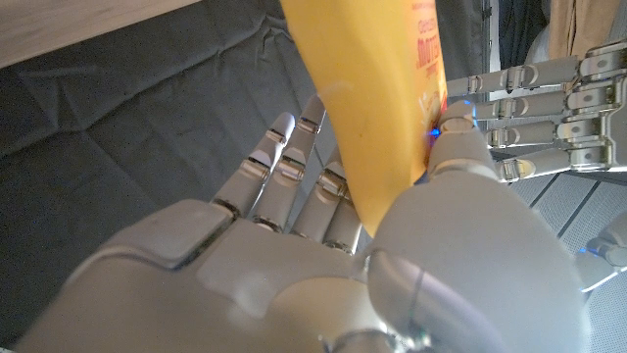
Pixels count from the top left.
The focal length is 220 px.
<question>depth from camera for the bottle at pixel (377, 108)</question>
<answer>~73 millimetres.</answer>
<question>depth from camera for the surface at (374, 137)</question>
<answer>~79 millimetres.</answer>
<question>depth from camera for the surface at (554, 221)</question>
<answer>~1344 millimetres.</answer>
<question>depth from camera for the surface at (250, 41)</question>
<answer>~458 millimetres.</answer>
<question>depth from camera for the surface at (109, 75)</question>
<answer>~376 millimetres.</answer>
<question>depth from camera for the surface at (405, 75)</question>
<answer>~70 millimetres.</answer>
